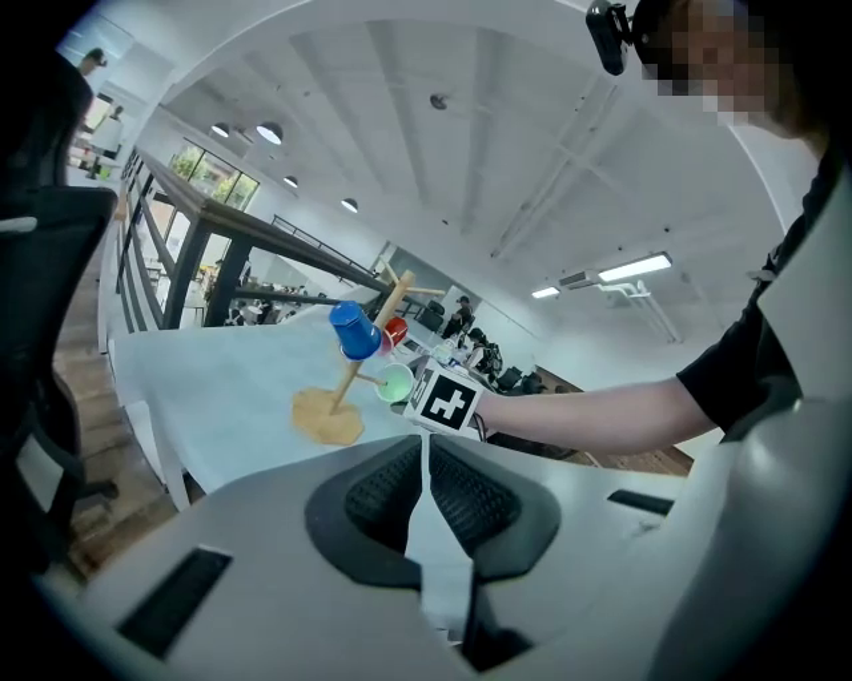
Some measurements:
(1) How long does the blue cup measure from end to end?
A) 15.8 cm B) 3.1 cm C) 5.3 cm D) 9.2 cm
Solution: D
